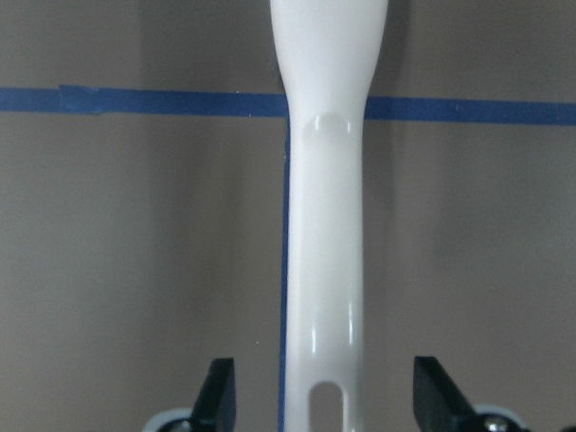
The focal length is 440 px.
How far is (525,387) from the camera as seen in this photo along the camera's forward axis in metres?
0.22

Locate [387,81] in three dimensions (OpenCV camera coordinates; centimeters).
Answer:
(4.3, -5.9, 19.0)

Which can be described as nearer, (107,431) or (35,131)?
(35,131)

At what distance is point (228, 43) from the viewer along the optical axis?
18.5 cm

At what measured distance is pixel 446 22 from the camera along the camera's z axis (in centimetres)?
18.6

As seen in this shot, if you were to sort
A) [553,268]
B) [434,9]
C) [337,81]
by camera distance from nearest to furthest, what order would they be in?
[337,81], [434,9], [553,268]

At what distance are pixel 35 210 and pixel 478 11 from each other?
8.37 inches

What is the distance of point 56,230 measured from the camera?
0.654 feet

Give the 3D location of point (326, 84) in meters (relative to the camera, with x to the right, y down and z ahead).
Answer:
(0.013, -0.044, 0.146)

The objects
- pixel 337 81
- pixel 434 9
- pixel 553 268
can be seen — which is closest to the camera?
pixel 337 81

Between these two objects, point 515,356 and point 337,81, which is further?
point 515,356

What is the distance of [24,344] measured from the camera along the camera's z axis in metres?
0.21

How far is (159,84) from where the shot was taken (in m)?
0.19

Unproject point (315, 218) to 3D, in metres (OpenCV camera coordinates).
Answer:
(0.010, 0.001, 0.154)

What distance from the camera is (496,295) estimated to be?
0.21m

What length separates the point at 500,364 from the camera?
21.8cm

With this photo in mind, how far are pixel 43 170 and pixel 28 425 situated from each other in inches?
5.07

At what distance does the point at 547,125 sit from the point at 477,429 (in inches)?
5.81

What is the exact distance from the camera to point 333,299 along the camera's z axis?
15.7 cm

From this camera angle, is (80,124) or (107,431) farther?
(107,431)

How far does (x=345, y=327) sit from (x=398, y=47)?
0.391 feet

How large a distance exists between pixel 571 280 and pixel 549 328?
2.6 cm

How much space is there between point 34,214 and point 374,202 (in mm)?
154
